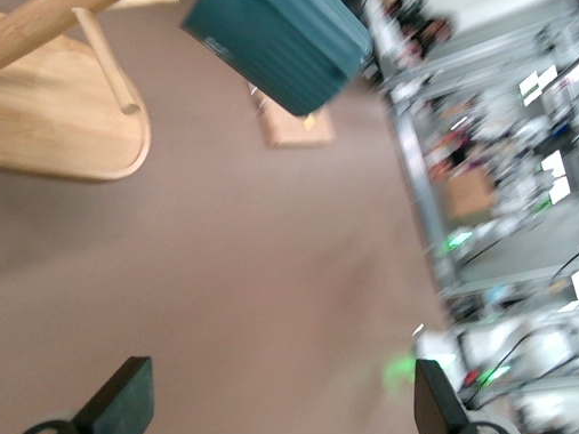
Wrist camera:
Q: Please determine how far apart the rack seen at (35, 115) and the cup seen at (276, 29) are. Reply in plain English.
A: The distance from the rack seen at (35, 115) to the cup seen at (276, 29) is 23.8 cm.
Q: Of the rack seen at (35, 115) and the cup seen at (276, 29), which has the smaller depth? Reply in plain English.
A: Comparing the rack seen at (35, 115) with the cup seen at (276, 29), the nearer to the camera is the cup.
Q: Tell me how far into the scene pixel (216, 1) sits, measured from the camera. Reply in plain English.
A: The camera sees pixel (216, 1) at a depth of 24.0 cm.
Q: Kindly provide the distance between pixel (177, 411) and pixel (51, 374). Reply in plain English.
A: As the crow flies, pixel (177, 411) to pixel (51, 374) is 14.1 cm.
Q: What's the camera's distance to pixel (102, 126)? Reply in plain English.
A: Along the camera's viewing axis, pixel (102, 126) is 43.4 cm out.
Q: Of pixel (102, 101) and pixel (51, 374), is the latter farther from the camera? Answer yes or no.
A: No
